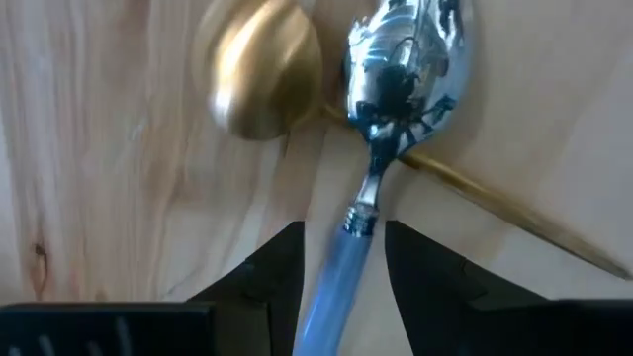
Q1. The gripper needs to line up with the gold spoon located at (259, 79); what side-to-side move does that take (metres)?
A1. 0.025 m to the left

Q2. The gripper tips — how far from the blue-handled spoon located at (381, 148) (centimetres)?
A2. ~3.3 cm

